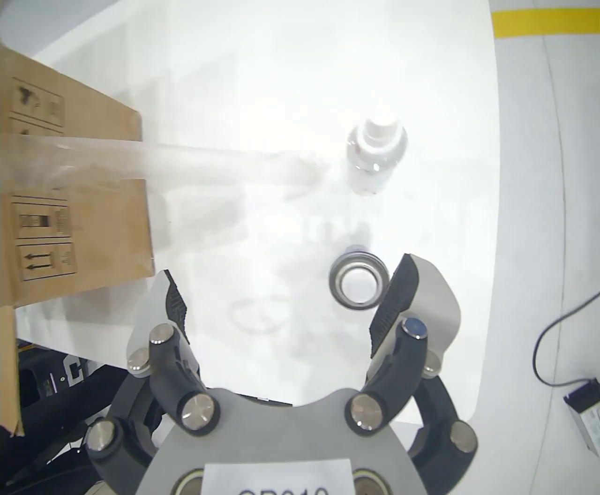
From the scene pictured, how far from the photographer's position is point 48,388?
39.61 inches

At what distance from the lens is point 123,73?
31.1 centimetres

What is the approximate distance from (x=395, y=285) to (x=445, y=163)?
0.642ft

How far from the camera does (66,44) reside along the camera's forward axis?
0.34 m

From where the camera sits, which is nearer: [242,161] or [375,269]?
[375,269]

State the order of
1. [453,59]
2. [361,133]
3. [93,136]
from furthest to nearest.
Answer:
[93,136] → [453,59] → [361,133]

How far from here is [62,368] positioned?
1072mm

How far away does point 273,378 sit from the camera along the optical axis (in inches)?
11.36

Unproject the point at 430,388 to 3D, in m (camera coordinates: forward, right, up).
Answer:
(0.077, 0.048, -0.050)

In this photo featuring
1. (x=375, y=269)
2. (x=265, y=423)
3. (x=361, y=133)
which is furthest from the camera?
(x=375, y=269)

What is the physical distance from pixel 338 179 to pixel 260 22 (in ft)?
0.70

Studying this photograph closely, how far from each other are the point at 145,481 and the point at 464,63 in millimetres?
350

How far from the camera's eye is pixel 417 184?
0.23 meters

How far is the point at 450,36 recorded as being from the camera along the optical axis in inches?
8.14

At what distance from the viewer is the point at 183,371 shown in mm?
69

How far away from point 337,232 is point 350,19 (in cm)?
23.5

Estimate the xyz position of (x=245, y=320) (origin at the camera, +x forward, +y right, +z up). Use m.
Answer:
(0.295, -0.062, -0.098)

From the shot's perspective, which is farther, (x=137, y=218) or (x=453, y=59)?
(x=137, y=218)

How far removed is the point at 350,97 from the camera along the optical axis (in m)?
0.24

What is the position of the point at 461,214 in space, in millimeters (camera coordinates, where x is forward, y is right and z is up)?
(219, 168, 30)

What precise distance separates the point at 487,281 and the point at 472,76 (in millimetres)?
205

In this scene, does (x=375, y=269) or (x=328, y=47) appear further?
(x=328, y=47)

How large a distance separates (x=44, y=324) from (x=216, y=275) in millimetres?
429
